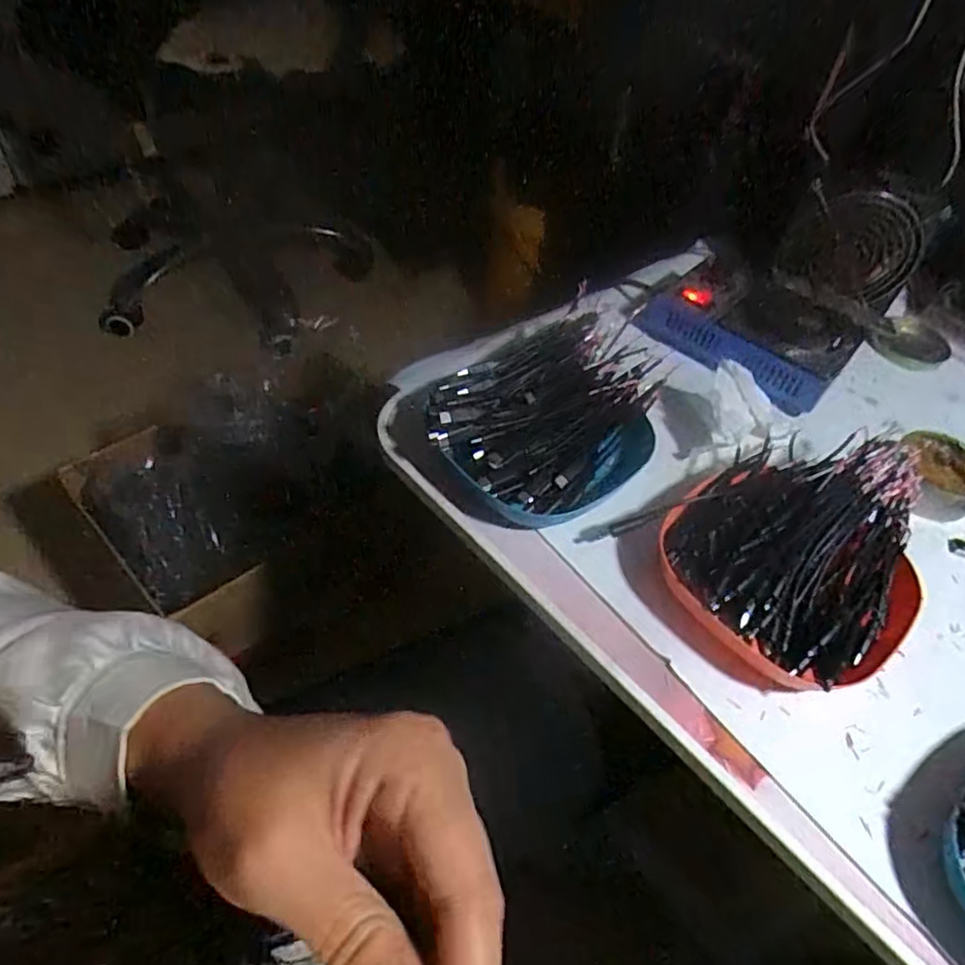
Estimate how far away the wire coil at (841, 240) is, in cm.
57.5
